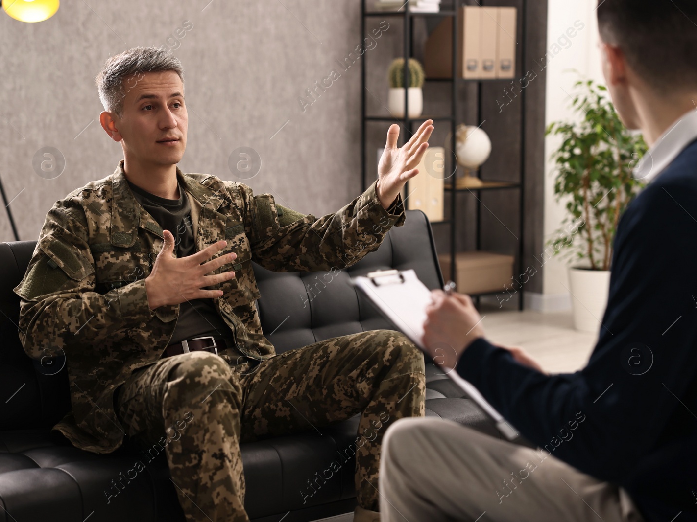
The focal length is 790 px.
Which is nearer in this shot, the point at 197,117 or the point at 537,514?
the point at 537,514

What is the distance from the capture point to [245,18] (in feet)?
13.3

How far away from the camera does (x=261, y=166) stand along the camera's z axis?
4.21m

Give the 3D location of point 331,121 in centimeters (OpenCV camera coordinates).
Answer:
(-10, -78, 443)

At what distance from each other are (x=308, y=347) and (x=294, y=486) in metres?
0.35

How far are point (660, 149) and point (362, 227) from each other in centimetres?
103

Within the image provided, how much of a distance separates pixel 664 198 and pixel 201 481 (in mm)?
1014

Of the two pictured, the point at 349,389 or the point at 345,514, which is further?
the point at 345,514

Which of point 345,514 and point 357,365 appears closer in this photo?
point 357,365

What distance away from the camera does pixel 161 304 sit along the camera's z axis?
169 cm

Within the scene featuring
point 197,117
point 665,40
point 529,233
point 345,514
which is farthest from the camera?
point 529,233

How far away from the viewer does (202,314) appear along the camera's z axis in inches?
75.3

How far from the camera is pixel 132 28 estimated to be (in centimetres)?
374

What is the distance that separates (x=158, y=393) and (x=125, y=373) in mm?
201

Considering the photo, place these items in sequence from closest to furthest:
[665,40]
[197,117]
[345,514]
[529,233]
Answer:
[665,40] < [345,514] < [197,117] < [529,233]

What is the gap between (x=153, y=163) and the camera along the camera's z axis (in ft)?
6.45

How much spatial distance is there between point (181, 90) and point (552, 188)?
323 cm

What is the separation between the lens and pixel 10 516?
4.74 feet

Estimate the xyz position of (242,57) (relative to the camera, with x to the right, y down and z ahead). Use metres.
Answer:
(-0.55, -1.05, 4.08)

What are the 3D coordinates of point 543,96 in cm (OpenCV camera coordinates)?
(115, -97, 467)

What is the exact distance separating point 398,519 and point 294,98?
339 cm

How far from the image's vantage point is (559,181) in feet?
15.1

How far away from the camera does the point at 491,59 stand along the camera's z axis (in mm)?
4569
